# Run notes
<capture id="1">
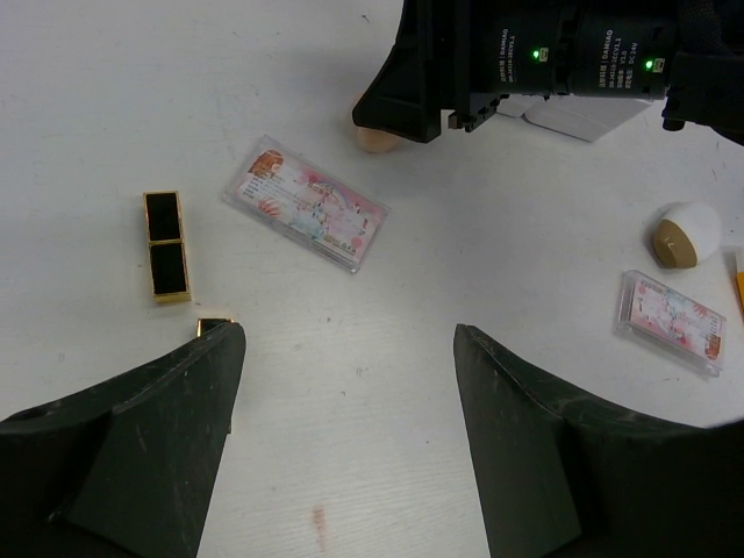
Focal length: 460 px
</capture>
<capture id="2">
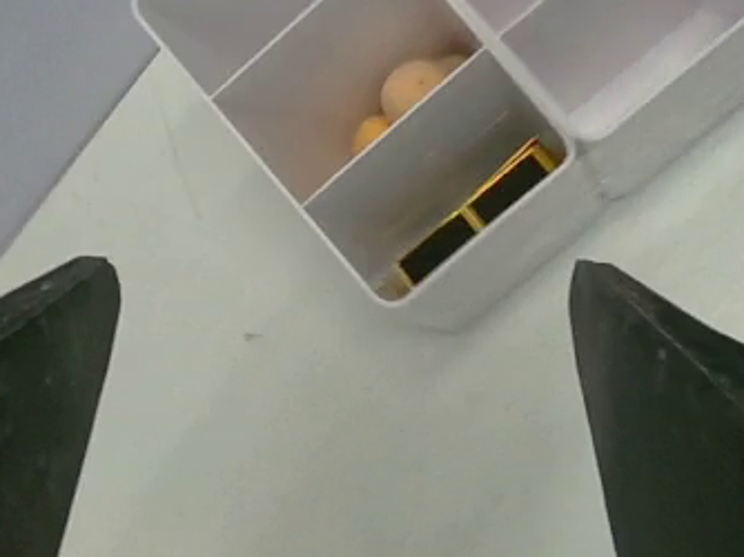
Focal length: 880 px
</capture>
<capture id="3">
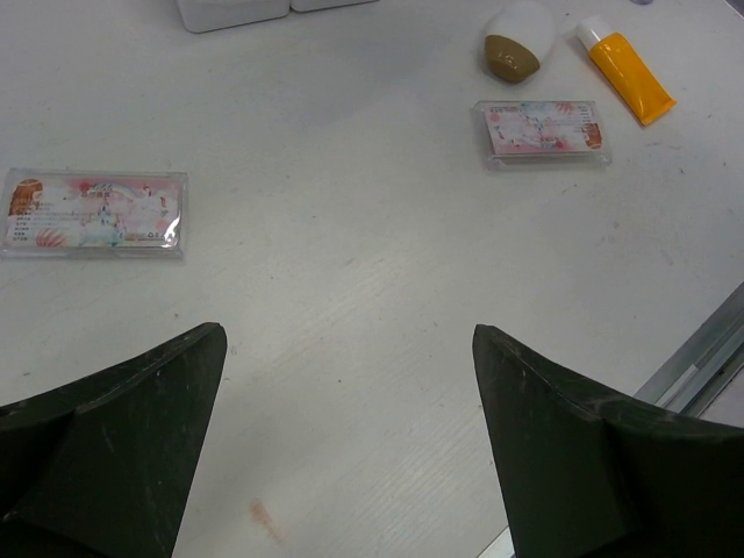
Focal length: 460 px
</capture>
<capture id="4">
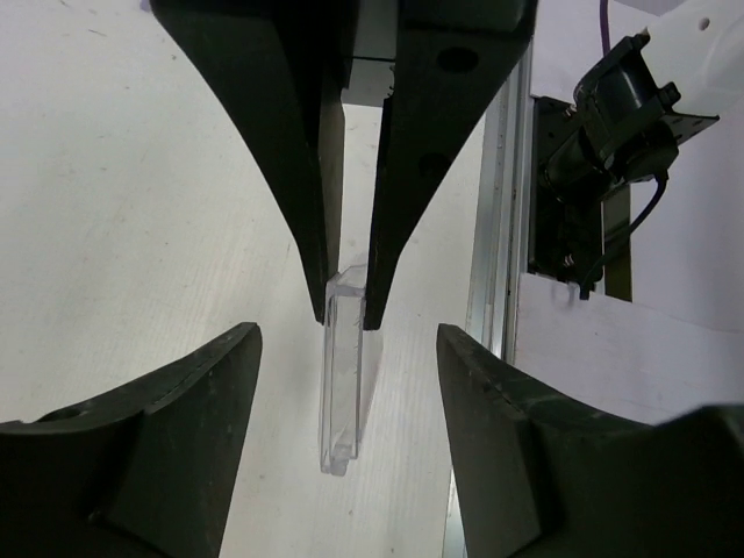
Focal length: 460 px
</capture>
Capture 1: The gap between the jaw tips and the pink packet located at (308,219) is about 21.2 cm.
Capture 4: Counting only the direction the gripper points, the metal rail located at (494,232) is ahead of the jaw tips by 21.9 cm.
